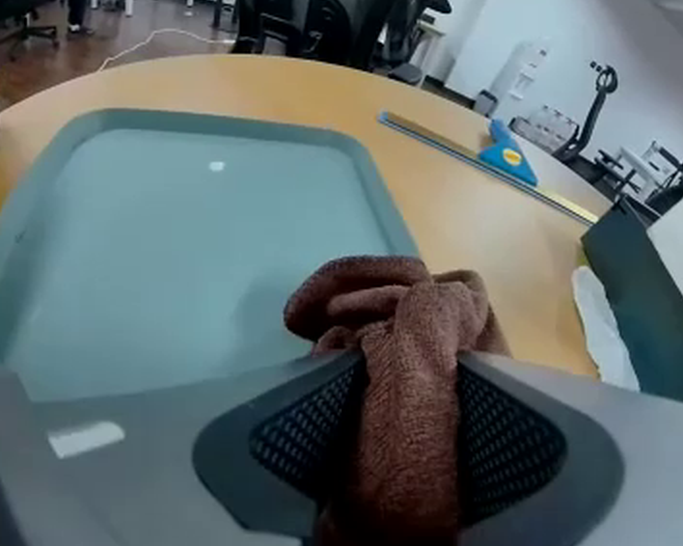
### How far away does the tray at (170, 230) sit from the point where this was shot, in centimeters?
Approx. 16.2 centimeters.

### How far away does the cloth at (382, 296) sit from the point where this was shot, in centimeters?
Approx. 11.8 centimeters.

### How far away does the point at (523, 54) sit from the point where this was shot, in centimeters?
Approx. 248.7 centimeters.

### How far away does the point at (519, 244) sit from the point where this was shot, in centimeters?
Approx. 23.9 centimeters.

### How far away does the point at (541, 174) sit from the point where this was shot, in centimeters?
Approx. 36.4 centimeters.

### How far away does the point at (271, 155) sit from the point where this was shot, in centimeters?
Approx. 22.4 centimeters.

